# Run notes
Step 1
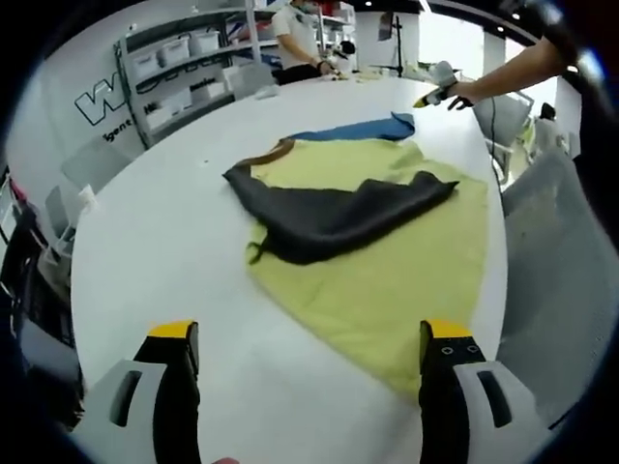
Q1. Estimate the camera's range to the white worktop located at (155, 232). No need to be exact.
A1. The depth is 27 cm.

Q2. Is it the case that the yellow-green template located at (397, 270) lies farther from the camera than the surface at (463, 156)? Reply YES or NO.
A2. NO

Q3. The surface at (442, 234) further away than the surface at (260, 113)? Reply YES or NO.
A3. NO

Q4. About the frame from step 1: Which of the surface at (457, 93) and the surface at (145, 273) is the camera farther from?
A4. the surface at (457, 93)

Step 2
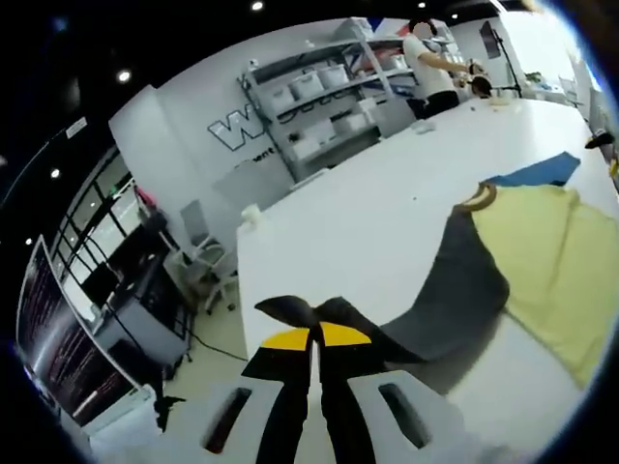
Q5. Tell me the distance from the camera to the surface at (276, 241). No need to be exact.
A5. Somewhere near 62 cm.

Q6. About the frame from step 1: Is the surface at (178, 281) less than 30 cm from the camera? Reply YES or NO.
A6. YES

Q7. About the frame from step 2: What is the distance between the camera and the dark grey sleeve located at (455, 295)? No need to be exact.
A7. 22 cm, roughly.

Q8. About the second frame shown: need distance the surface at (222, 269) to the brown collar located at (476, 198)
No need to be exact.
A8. Estimated: 241 cm.

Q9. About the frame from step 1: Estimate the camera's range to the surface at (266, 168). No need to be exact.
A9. That's 34 cm.

